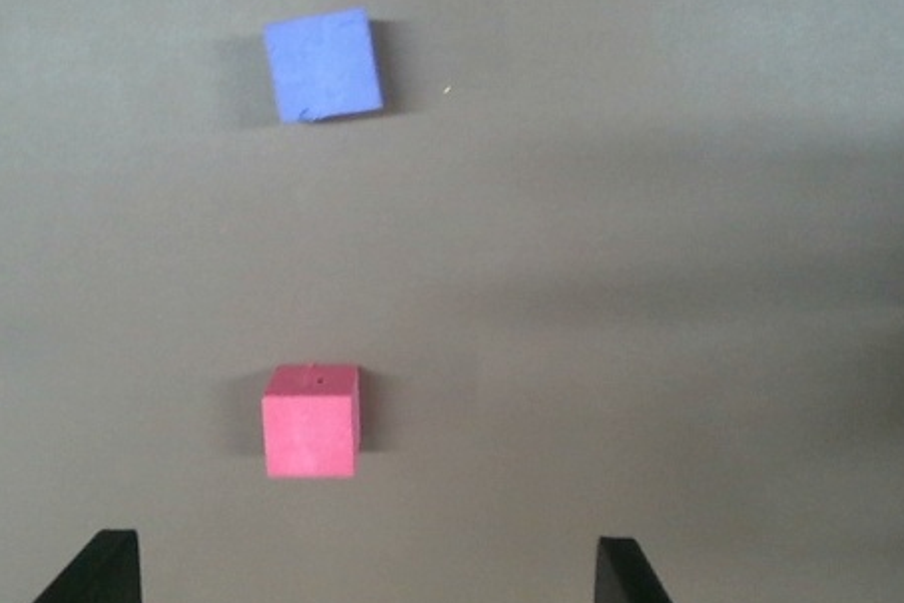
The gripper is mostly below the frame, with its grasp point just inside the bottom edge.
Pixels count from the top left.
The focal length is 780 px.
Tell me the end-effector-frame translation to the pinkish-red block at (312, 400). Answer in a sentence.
Go 6.0 cm to the left, 4.3 cm down and 35.0 cm forward.

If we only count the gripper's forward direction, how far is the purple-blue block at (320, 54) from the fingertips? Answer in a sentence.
The forward offset of the purple-blue block at (320, 54) from the gripper's fingertips along the gripper's pointing direction is 31.4 cm.

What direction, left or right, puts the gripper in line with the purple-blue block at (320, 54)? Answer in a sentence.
Aligning the TCP with the purple-blue block at (320, 54) requires a shift to the left.

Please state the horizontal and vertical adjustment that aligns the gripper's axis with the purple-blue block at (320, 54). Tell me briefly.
Move 4.8 cm to the left and 17.5 cm up.

